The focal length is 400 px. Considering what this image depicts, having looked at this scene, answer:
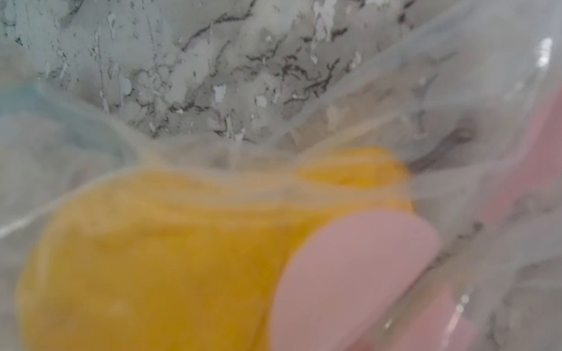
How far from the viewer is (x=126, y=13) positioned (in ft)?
0.61

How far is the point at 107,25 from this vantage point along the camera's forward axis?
0.20 m

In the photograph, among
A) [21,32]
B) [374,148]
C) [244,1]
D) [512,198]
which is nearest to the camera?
[512,198]

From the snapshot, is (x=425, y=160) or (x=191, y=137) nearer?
(x=425, y=160)

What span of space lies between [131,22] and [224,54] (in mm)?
60

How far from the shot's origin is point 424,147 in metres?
0.10

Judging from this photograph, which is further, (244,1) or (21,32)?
(21,32)

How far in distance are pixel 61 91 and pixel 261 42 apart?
0.14 metres

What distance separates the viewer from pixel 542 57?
0.265 ft

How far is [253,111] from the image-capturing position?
139 millimetres

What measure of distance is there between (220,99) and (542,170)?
4.18 inches

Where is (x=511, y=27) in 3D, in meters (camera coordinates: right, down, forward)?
(0.051, -0.030, 0.085)

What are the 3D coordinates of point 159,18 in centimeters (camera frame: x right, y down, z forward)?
(-4.5, -5.5, 17.1)

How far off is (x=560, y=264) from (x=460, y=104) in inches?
1.62

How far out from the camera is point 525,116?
3.26 inches

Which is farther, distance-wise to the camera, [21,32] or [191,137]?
[21,32]

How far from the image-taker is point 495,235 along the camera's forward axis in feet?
0.28

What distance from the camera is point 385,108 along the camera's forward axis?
0.11 metres

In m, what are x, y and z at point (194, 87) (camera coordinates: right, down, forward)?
(-0.031, -0.029, 0.159)

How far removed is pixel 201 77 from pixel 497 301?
0.12 m

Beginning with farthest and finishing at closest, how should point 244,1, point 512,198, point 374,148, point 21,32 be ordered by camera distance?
1. point 21,32
2. point 244,1
3. point 374,148
4. point 512,198

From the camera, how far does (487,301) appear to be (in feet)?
0.28

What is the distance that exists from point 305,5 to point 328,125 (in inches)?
1.30
